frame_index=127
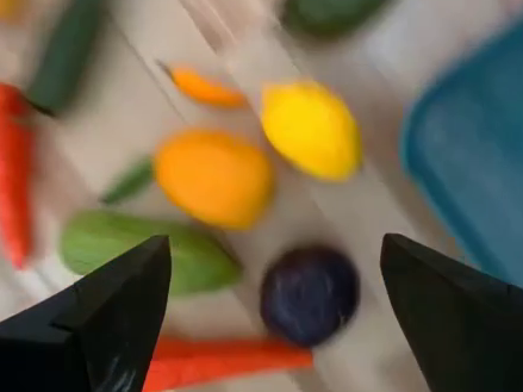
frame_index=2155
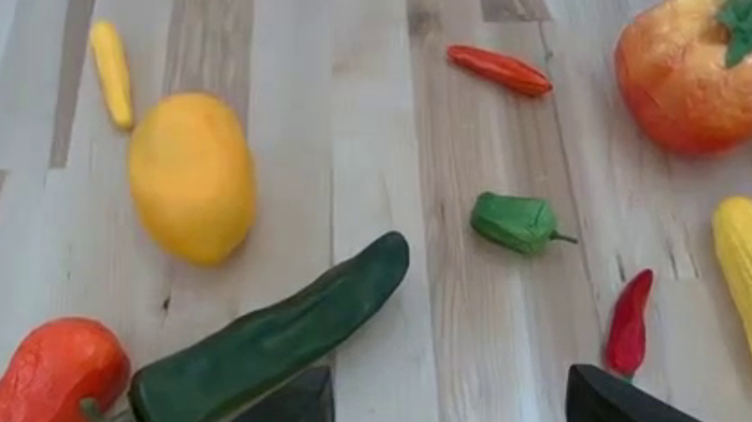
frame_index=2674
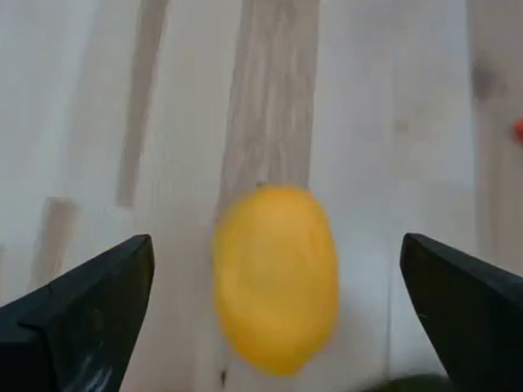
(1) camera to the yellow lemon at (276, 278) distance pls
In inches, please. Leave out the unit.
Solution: 5.6
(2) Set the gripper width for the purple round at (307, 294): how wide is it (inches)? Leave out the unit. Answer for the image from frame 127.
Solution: 2.2
